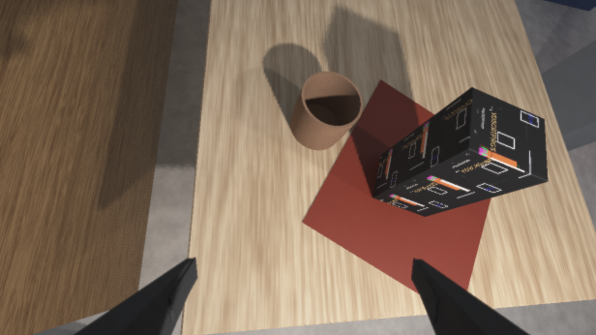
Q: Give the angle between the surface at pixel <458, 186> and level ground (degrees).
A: 90 degrees
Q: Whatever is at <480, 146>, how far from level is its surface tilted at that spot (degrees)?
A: 1 degree
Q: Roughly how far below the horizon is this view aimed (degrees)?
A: 67 degrees
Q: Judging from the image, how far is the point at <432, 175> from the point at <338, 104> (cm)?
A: 18 cm
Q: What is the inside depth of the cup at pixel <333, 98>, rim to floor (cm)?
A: 8 cm
